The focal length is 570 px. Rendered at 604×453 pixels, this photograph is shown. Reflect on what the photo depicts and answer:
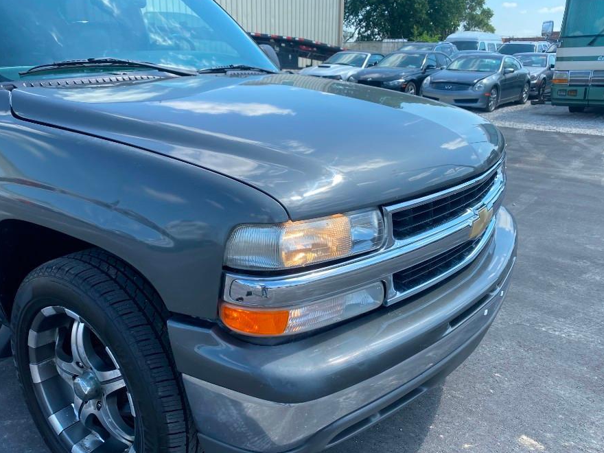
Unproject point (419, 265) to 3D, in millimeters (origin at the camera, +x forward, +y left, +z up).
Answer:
(2012, -413, -137)

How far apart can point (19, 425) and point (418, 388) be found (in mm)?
1800

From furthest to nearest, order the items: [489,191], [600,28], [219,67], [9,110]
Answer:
[600,28]
[219,67]
[489,191]
[9,110]

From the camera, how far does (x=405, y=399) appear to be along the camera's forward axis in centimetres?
197

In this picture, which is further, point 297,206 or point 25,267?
point 25,267

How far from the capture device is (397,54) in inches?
652

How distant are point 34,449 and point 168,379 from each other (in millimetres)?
1091

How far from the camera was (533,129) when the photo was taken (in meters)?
11.9

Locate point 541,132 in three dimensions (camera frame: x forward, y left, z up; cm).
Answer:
(1141, -471, 184)

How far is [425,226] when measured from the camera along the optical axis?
2.01 meters

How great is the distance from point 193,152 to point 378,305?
0.77 meters

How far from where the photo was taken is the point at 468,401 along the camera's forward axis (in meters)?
2.77

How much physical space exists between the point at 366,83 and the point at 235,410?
13.7 meters

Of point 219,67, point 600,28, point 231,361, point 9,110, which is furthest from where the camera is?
point 600,28

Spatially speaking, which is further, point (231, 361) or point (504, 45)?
point (504, 45)

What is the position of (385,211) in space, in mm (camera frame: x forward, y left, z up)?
(1808, -263, 46)

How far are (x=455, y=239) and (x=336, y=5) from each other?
2166 centimetres

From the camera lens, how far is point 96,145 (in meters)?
1.85

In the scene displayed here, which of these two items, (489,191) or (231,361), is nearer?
(231,361)

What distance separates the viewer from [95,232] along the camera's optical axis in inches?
70.2

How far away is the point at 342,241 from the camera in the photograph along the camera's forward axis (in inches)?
67.2

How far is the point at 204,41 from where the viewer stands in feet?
10.9

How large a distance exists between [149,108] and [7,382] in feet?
5.67
